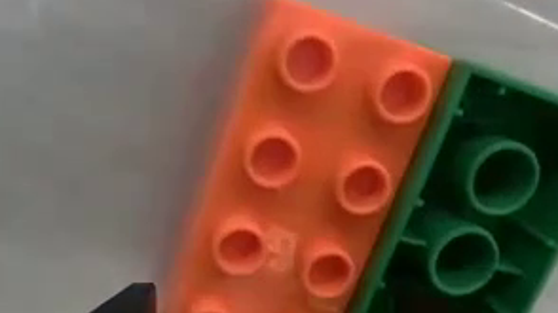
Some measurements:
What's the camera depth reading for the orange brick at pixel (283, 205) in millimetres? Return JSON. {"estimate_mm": 99}
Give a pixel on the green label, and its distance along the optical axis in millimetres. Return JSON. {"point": null, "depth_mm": null}
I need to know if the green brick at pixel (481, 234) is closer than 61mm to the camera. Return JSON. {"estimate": false}
